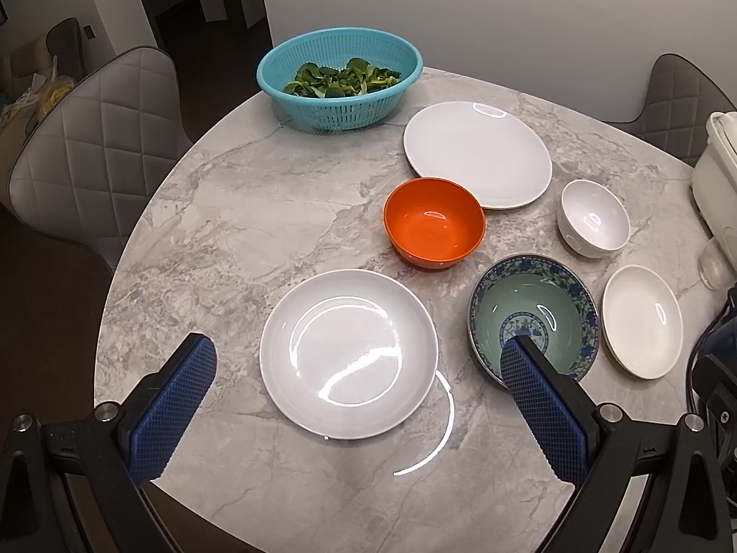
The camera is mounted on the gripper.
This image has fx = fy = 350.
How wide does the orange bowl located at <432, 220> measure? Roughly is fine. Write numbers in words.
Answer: twelve centimetres
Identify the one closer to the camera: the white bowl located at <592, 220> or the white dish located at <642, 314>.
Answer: the white dish
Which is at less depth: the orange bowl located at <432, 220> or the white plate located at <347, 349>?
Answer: the white plate
